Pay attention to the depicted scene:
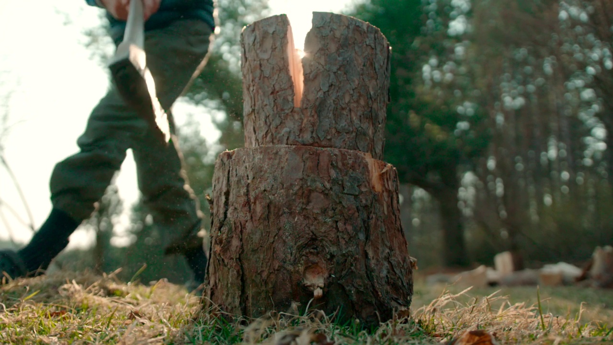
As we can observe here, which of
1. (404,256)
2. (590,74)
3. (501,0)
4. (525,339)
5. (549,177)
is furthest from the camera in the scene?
(549,177)

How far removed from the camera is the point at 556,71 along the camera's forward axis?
39.8 feet

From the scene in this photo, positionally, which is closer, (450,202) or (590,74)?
(590,74)

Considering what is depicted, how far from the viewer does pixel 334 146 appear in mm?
1770

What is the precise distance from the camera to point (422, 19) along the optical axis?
33.9 feet

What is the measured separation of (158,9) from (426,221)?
59.5 ft

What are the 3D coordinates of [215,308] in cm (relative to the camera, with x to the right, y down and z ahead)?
(-32, 47, 161)

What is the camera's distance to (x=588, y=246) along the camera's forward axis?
1052 centimetres

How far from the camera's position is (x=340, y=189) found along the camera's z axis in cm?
159

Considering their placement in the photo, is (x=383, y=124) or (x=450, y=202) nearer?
(x=383, y=124)

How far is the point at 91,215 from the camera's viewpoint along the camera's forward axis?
8.37ft

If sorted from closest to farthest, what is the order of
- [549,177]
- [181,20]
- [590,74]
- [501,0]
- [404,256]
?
1. [404,256]
2. [181,20]
3. [590,74]
4. [501,0]
5. [549,177]

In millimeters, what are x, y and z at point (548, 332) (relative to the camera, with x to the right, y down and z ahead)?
(693, 459, 1337)

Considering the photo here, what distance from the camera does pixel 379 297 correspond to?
1.56 meters

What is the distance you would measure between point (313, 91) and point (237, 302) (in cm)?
82

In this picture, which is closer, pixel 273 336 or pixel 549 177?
pixel 273 336

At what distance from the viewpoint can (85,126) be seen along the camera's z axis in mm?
2529

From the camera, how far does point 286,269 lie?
1.52 m

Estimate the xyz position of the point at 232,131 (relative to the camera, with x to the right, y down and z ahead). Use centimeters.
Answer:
(-50, -28, 315)

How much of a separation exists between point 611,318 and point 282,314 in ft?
7.14

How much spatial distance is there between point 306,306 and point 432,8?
34.5ft

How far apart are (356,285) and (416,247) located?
1622 cm

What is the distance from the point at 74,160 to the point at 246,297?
4.72 ft
